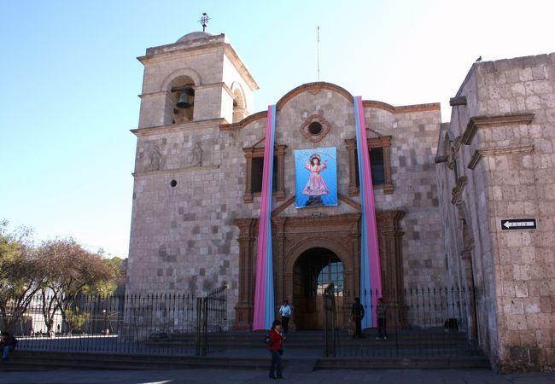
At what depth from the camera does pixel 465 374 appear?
385 inches

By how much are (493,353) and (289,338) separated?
23.2 feet

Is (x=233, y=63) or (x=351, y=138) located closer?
(x=351, y=138)

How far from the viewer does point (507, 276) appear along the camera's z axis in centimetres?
942

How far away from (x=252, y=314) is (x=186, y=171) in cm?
664

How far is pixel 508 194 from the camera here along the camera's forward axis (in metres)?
9.82

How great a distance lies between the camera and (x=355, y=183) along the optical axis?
18656 millimetres

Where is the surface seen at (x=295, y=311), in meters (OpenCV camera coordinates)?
(0.66, 4.46, 18.42)

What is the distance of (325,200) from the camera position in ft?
61.0

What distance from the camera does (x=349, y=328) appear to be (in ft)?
53.3

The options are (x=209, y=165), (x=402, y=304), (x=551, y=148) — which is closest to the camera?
(x=551, y=148)

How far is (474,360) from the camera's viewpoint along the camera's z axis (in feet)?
35.0

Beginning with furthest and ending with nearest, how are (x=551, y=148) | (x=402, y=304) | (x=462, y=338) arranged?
1. (x=402, y=304)
2. (x=462, y=338)
3. (x=551, y=148)

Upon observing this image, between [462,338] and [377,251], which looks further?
[377,251]

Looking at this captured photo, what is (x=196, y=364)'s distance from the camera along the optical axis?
40.7 feet

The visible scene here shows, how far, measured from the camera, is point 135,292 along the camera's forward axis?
65.9ft

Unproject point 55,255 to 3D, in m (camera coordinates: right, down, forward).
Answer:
(-13.44, 3.86, 29.84)

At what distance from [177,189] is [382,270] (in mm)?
9036

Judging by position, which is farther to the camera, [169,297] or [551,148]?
[169,297]

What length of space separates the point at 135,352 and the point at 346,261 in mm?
7921

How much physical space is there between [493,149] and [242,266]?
11.1 m

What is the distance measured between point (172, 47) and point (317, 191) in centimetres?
1007

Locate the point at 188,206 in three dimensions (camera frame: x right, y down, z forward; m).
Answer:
(-3.68, 0.62, 20.30)
